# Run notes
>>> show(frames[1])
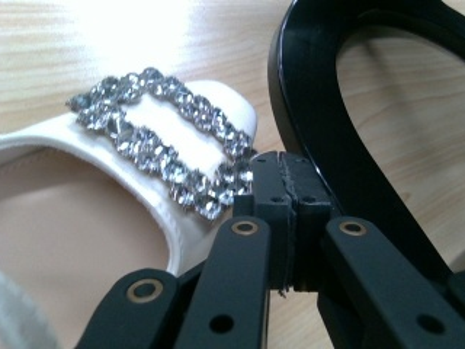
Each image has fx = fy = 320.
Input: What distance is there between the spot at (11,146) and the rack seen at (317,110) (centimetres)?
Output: 13.6 cm
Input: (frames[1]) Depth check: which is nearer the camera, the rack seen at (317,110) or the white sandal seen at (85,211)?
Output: The white sandal
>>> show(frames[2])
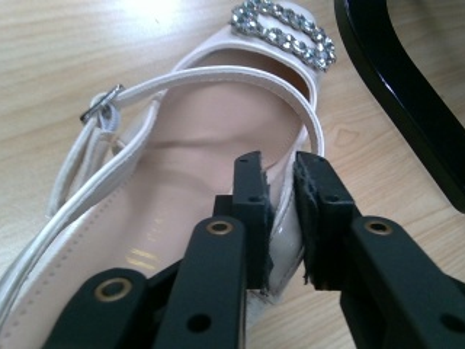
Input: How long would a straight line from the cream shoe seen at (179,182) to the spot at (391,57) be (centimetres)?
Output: 17.6 cm
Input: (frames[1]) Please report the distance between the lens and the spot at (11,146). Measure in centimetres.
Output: 11.2 cm
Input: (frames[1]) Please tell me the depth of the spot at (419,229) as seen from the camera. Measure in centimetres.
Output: 15.0 cm
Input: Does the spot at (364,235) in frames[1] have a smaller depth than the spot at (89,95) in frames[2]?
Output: Yes
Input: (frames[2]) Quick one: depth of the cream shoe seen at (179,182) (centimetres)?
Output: 16.2 cm
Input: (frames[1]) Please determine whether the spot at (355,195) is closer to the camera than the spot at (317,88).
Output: Yes
